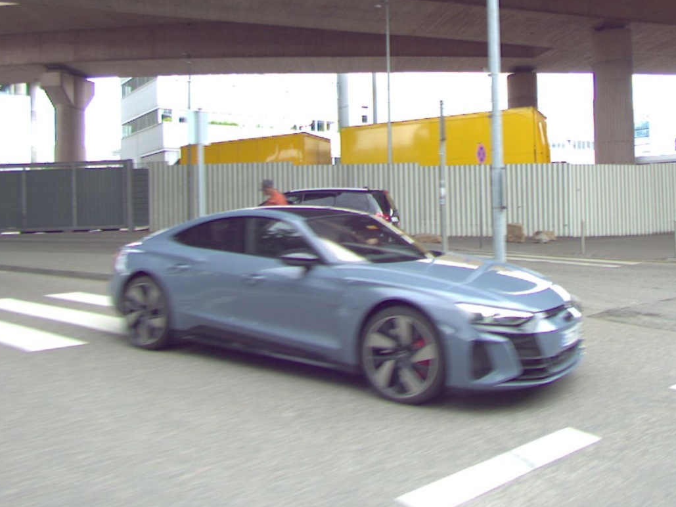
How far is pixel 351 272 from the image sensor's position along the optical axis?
5138mm

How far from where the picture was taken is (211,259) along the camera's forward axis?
604 centimetres

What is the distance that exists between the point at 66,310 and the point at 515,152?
727 inches

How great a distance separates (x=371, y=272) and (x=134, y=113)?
66.1 m

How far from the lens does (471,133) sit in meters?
24.2

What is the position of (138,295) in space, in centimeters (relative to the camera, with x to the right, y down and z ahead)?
(-196, 39, 659)

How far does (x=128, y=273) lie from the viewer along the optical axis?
21.8ft

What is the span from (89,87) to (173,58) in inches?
295

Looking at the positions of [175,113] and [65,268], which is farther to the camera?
[175,113]

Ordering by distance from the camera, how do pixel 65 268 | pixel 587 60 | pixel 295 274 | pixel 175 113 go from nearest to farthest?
1. pixel 295 274
2. pixel 65 268
3. pixel 587 60
4. pixel 175 113

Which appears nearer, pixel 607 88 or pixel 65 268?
pixel 65 268

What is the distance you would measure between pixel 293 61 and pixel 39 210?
2029 centimetres

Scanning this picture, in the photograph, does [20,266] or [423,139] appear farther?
[423,139]

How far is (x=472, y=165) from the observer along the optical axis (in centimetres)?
2247

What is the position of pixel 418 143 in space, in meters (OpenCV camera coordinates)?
(3.18, -4.13, 25.10)

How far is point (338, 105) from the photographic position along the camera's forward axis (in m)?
72.0

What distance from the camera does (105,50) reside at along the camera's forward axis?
39.8 meters

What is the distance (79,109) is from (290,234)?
40684 millimetres

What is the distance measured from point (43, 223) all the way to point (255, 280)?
838 inches

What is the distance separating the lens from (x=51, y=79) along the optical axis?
133ft

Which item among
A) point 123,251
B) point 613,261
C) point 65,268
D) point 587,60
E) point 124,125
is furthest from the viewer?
point 124,125

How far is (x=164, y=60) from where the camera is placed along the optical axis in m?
40.1

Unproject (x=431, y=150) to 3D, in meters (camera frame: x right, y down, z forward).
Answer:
(3.64, -3.89, 25.06)
